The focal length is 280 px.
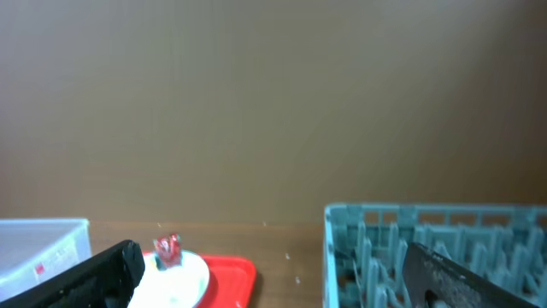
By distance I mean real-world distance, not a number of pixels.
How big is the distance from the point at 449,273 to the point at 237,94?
0.575 meters

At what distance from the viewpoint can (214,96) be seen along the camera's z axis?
618mm

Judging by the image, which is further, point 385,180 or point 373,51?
point 385,180

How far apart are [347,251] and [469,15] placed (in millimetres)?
497

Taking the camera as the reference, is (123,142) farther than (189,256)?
Yes

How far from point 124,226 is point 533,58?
0.964 m

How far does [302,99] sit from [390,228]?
307mm

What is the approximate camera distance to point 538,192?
0.574 m

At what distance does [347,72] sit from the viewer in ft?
1.862

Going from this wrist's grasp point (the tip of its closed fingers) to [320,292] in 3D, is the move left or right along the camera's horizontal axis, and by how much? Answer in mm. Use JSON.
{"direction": "right", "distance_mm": 81}

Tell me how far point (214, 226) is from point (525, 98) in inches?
28.02

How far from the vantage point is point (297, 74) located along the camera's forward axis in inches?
22.91

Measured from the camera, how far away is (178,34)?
1.942 feet

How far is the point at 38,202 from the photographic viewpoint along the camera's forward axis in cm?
76.3

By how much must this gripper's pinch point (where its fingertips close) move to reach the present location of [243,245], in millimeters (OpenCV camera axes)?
(-59, 165, 502)

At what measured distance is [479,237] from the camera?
0.462 meters

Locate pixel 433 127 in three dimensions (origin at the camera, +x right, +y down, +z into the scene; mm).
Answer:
(338, -54, 571)

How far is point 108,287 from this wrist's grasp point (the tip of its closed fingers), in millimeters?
49

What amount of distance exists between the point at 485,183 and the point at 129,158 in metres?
0.817

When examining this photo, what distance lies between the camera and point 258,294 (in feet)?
1.497

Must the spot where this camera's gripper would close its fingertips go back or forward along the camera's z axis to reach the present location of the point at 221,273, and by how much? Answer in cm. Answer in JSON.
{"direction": "forward", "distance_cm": 41.4}

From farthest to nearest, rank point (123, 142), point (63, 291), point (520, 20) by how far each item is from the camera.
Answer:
point (123, 142) → point (520, 20) → point (63, 291)

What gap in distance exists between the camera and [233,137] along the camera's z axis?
0.638 m

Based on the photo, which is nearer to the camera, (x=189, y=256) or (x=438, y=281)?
(x=438, y=281)

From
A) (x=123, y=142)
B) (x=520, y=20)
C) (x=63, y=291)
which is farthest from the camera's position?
(x=123, y=142)

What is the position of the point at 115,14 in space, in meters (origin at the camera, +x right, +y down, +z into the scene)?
(-0.336, -0.300, 0.596)

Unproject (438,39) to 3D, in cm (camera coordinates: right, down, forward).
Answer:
(32.3, -21.8, 52.9)
